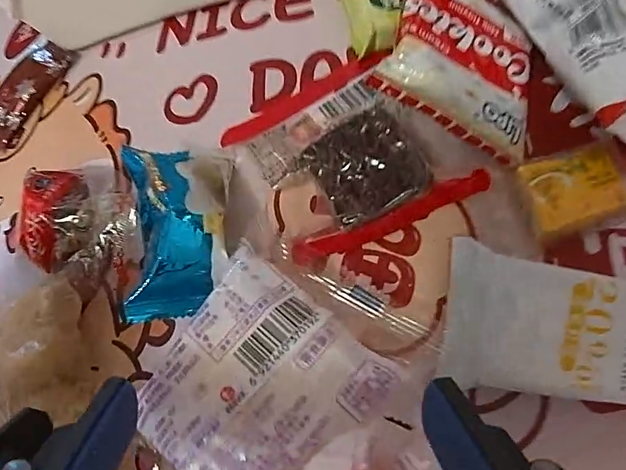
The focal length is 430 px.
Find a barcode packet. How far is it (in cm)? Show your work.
Pixel: (263, 377)
Opposite edges: (178, 324), (317, 452)
Size in the image = √((317 − 178)² + (452 − 324)²) = 189 px
True size ≈ 5.8 cm
Depth = focal length × true size / size in the image = 430 × 5.8 / 189 = 13.2 cm
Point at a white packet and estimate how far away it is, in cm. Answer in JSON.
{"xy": [606, 41], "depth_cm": 10.5}
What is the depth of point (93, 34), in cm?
22.3
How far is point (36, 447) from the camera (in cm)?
12.8
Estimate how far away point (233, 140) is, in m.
0.19
